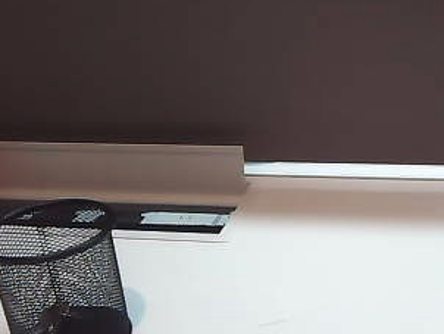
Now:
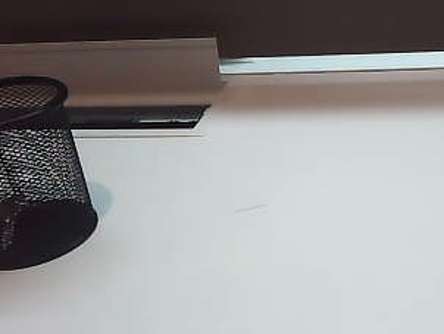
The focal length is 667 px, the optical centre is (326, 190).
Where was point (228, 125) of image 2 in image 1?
[253, 231]
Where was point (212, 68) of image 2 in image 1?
[237, 172]
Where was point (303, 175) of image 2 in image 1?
[321, 290]
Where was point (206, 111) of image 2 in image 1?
[232, 214]
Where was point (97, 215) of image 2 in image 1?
[132, 322]
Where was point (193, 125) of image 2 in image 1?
[219, 230]
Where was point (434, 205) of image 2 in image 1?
[441, 329]
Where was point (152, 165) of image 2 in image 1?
[181, 272]
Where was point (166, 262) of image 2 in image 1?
out of view
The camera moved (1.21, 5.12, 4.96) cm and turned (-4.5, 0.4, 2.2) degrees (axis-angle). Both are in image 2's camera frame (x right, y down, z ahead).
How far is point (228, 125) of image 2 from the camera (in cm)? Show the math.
In image 1: (253, 231)
Lens distortion: small
With the camera's turn undone = (253, 231) rotated by (4.5, -0.4, -2.2) degrees = (249, 181)
Disparity in y = 181 - 125 = 56 px
Pixels from centre = 181 - 190 = -9 px
Depth = (focal length · move down - pixels from centre · move ahead) / disparity = (667 · 5.12 - (-9) · 4.96) / 56 = (3415.04 - (-44.64)) / 56 = 3459.68 / 56 = 61.8 cm
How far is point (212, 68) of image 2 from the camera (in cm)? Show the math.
In image 1: (237, 172)
Lens distortion: small
With the camera's turn undone = (237, 172) rotated by (4.5, -0.4, -2.2) degrees = (230, 123)
Disparity in y = 123 - 68 = 55 px
Pixels from centre = 123 - 190 = -67 px
Depth = (focal length · move down - pixels from centre · move ahead) / disparity = (667 · 5.12 - (-67) · 4.96) / 55 = (3415.04 - (-332.32)) / 55 = 3747.36 / 55 = 68.1 cm
